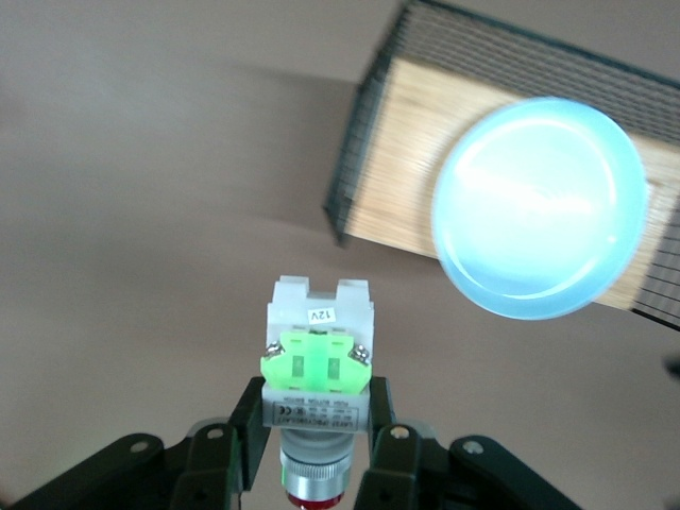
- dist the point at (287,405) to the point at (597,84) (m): 0.534
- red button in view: yes
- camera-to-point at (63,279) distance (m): 0.505
